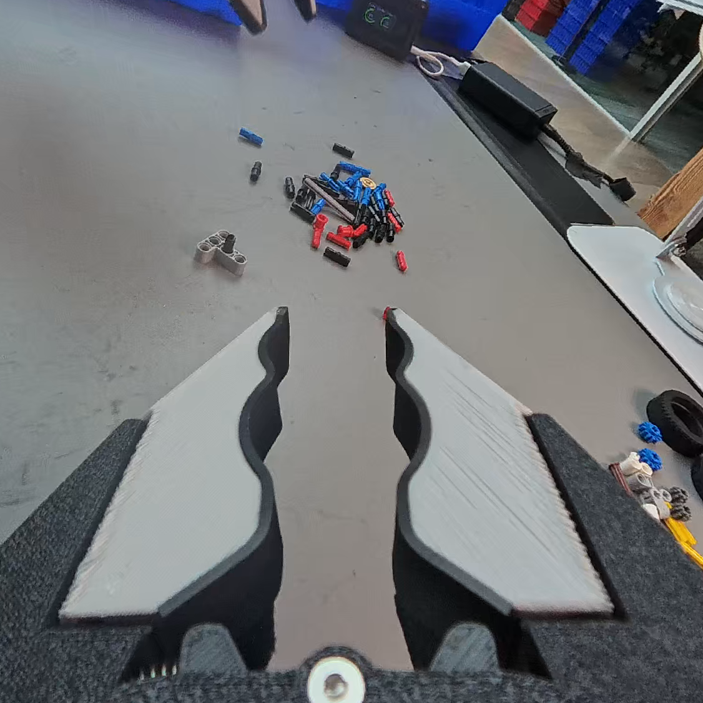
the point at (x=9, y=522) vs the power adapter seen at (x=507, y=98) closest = the point at (x=9, y=522)
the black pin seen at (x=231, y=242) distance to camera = 251 mm
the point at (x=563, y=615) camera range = 62 mm
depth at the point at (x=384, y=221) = 339 mm
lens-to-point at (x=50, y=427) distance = 174 mm
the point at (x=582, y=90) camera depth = 4136 mm
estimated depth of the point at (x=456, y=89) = 588 mm
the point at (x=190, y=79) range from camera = 361 mm
